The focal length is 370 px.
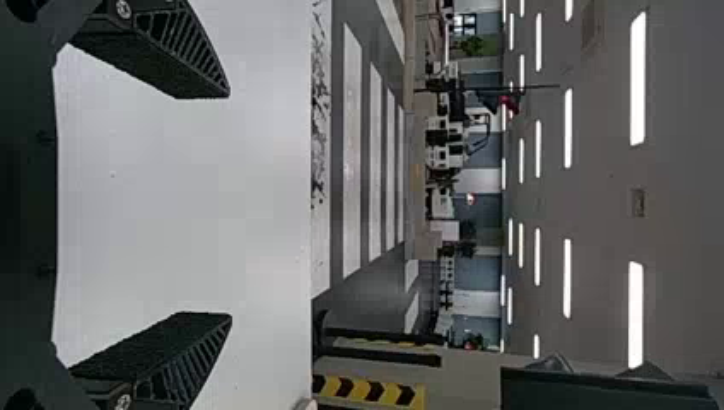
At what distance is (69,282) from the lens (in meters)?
0.253

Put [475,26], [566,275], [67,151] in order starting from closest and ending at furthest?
[67,151]
[566,275]
[475,26]

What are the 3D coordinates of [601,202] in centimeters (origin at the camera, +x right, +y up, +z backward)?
(288.7, 1.2, -454.2)

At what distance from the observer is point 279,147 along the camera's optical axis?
0.542m

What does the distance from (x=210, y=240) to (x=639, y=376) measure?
1.817 m

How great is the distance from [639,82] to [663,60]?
371mm

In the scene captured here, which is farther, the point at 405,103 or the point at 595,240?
the point at 405,103

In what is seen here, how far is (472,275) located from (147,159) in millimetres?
11652

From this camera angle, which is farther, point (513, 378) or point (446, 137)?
point (446, 137)

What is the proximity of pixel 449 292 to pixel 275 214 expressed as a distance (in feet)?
38.036

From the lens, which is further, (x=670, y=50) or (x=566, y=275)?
(x=566, y=275)

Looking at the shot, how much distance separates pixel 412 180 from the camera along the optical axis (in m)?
7.055

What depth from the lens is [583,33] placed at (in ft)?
16.851

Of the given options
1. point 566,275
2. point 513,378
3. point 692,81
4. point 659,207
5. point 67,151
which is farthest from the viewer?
point 566,275

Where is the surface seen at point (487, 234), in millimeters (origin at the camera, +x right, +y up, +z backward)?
(3611, -951, -11185)

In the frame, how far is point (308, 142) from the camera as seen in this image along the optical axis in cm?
63.9

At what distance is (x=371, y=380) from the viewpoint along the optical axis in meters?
2.395

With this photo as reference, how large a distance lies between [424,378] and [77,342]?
245.7cm

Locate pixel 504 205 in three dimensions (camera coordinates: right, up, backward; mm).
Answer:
(4079, -73, -11048)

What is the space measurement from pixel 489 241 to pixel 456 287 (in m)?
1.744

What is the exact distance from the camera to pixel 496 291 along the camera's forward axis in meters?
10.872

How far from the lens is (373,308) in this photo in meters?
4.358

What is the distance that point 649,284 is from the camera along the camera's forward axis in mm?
3365
